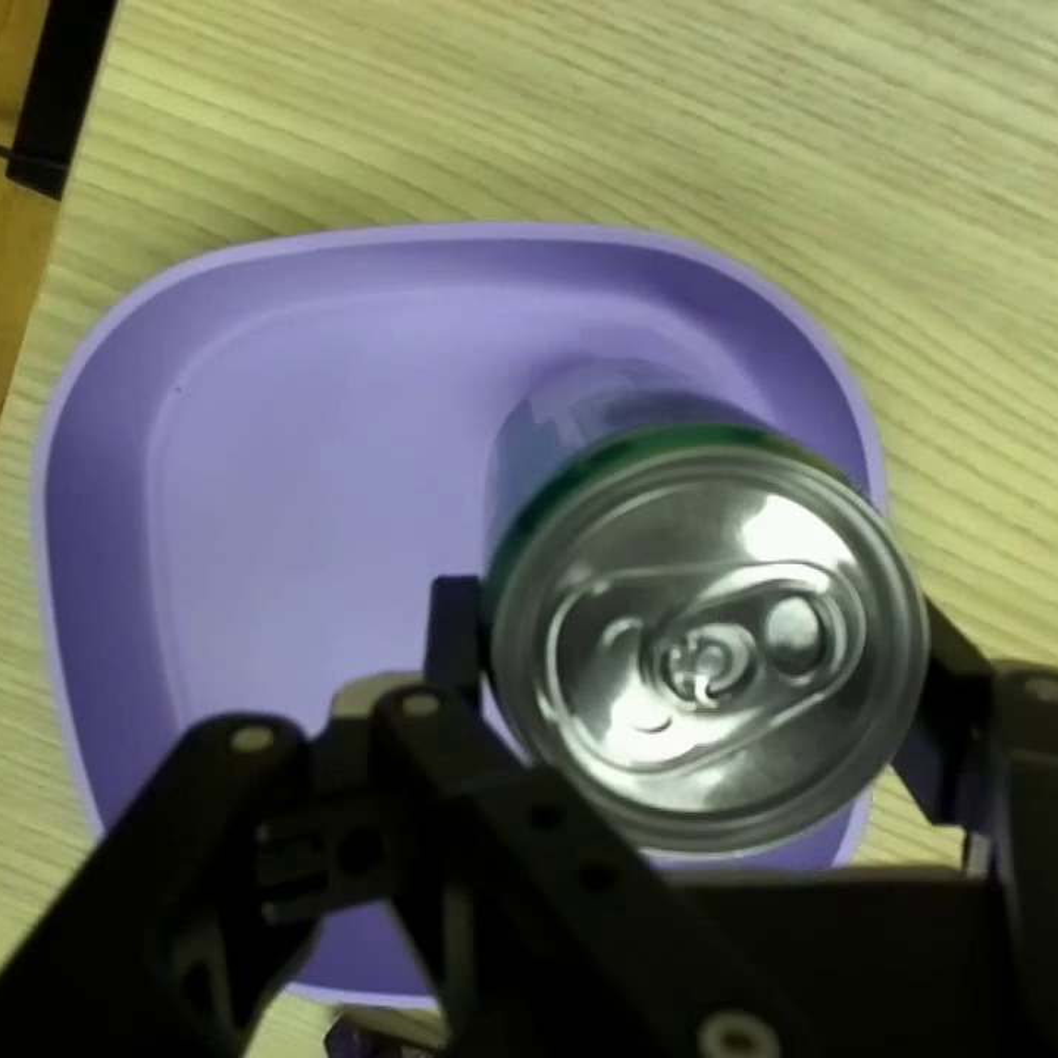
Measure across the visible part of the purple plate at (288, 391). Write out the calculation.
Actual span ≈ 16.6 cm
Edges: (41, 590), (768, 284)
Apparent span = √((768 - 41)² + (590 - 284)²) = 789 px
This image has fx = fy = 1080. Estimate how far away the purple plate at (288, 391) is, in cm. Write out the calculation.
Distance from the camera = focal length × actual span / apparent span = 1080 × 16.6 / 789 = 22.7 cm
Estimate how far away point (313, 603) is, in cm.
26.5
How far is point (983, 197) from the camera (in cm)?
22.9
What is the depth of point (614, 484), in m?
0.13
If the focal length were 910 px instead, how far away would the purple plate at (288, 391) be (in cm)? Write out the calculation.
Distance from the camera = focal length × actual span / apparent span = 910 × 16.6 / 789 = 19.1 cm
